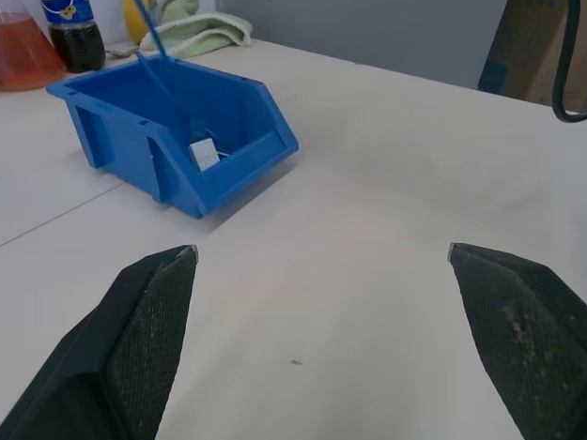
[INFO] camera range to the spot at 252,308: 24 centimetres
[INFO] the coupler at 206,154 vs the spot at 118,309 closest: the spot at 118,309
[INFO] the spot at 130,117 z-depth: 27 centimetres
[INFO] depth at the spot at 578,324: 6 centimetres
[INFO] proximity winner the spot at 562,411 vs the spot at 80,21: the spot at 562,411
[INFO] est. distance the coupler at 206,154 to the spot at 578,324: 30 centimetres
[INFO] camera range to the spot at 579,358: 6 centimetres
